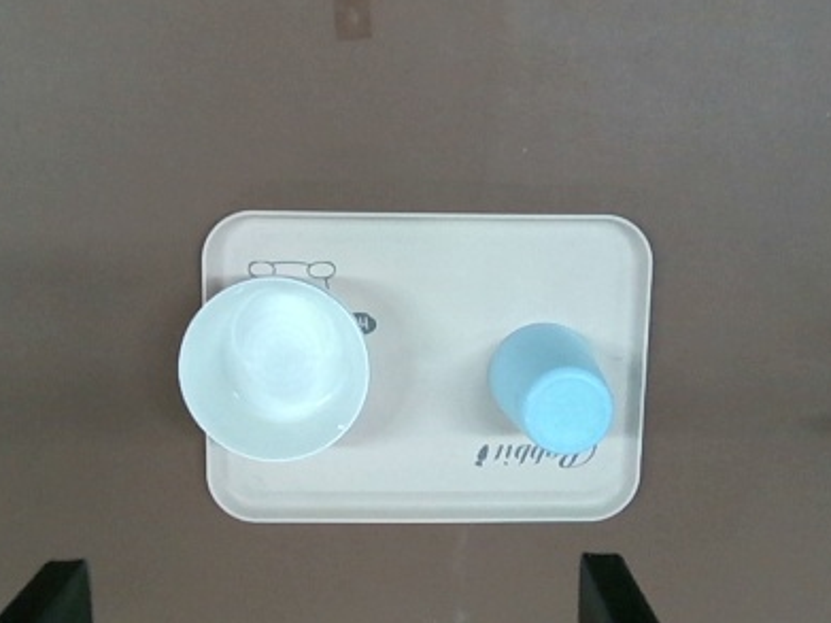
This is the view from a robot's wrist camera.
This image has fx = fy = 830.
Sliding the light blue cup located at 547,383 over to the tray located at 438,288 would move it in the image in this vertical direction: up.
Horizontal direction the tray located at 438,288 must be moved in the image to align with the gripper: left.
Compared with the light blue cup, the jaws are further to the left in the image.
